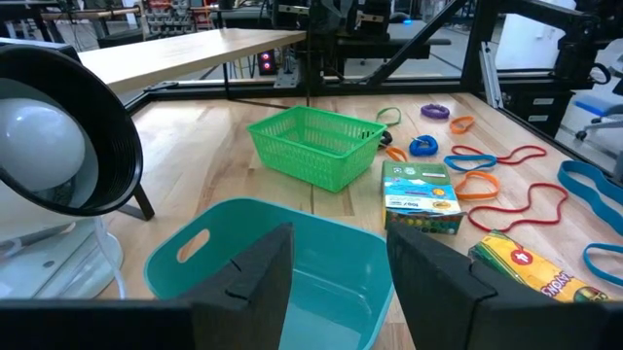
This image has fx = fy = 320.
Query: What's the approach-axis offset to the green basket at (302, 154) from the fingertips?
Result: 9.8 inches
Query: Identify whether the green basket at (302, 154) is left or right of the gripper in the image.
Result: left
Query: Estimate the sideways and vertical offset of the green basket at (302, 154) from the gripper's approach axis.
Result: 1.0 inches to the left; 1.6 inches down
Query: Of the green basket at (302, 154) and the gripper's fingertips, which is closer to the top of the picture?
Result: the green basket at (302, 154)
